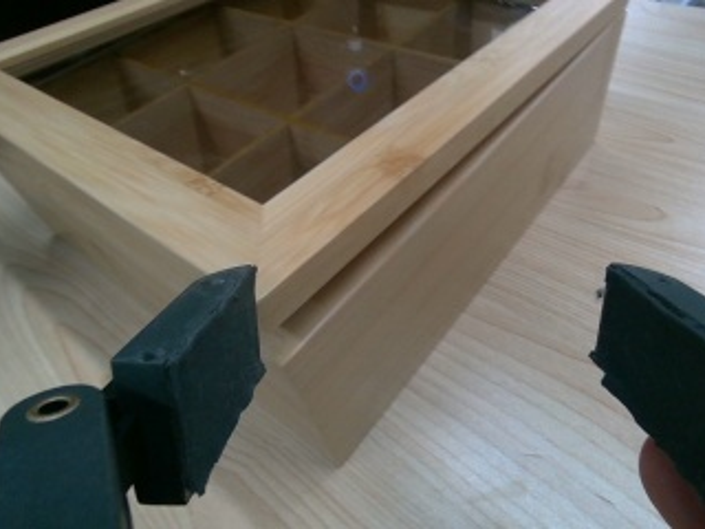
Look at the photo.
farther from viewpoint point [98, 173] vs point [256, 433]:
point [256, 433]
camera-to-point [569, 441] distance (cm):
16
more distant: point [366, 228] or point [100, 146]:
point [100, 146]
closer to camera (point [64, 329] vs point [450, 481]):
point [450, 481]
